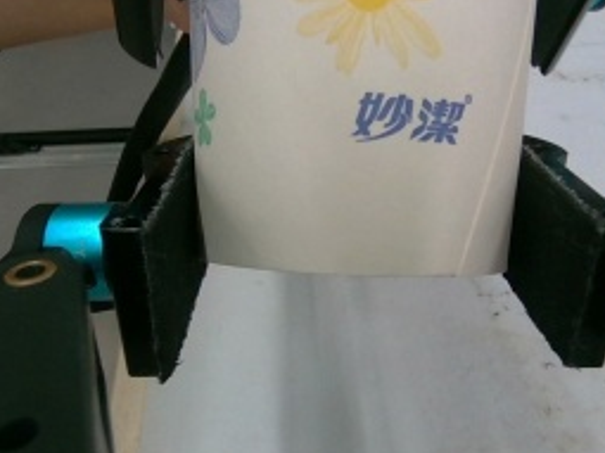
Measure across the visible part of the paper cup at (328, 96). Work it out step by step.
True size ≈ 5.2 cm
Endpoints: (193, 96), (523, 96)
Apparent size = 523 - 193 = 330 px
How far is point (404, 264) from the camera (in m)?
0.077
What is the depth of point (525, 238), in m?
0.090
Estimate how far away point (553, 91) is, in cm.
36.7
